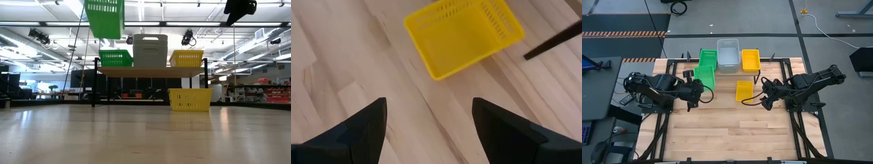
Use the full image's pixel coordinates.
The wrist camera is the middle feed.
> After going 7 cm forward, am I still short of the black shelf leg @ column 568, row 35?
Yes.
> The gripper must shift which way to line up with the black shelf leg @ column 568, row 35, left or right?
Right.
